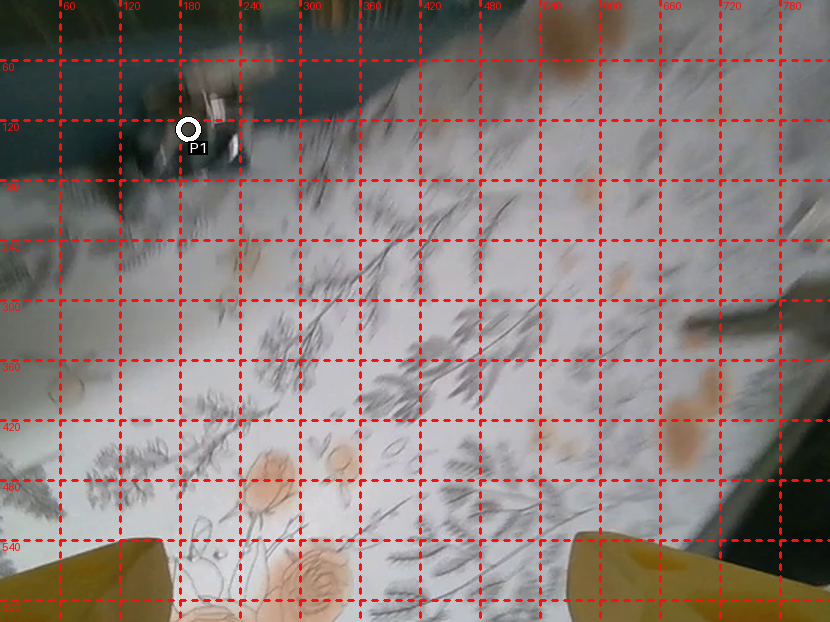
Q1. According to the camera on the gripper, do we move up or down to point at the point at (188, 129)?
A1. up

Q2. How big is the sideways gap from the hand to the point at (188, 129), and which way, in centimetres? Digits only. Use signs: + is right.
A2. -4.1

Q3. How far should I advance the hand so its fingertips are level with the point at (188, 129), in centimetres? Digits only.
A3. 7.7

